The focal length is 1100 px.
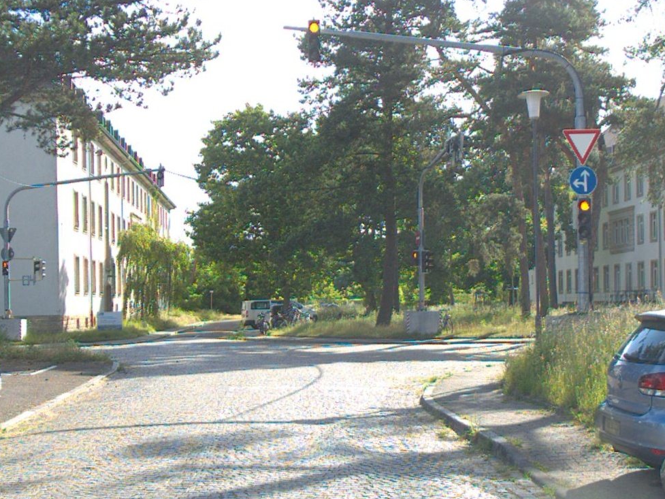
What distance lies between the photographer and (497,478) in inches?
397

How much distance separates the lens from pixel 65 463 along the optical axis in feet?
36.0

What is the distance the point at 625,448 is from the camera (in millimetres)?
9631

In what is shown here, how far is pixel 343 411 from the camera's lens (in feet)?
52.7

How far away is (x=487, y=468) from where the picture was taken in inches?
422

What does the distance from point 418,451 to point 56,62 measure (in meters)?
16.8

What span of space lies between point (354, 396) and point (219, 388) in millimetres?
3097

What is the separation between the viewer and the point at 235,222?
66.4 meters

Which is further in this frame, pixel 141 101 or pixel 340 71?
pixel 340 71

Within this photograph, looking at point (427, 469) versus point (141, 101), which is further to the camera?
point (141, 101)

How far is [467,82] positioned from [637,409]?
127ft

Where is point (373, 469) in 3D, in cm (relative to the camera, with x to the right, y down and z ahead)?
(39, 199, 1040)

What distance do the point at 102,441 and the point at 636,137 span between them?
59.6ft

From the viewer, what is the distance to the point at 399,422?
47.9 ft

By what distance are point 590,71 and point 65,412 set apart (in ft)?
114

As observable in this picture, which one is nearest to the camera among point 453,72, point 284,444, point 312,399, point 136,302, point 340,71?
point 284,444

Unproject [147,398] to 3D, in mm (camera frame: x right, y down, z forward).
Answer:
(-3173, 2435, 18654)

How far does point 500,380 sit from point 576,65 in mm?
28876

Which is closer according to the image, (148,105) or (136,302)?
(148,105)

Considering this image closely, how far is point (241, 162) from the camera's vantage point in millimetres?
65647

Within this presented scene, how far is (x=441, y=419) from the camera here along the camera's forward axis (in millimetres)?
14852

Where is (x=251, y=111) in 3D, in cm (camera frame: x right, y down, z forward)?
(-494, -796, 6703)

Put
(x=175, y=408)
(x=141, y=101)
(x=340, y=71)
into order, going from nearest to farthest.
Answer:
(x=175, y=408), (x=141, y=101), (x=340, y=71)
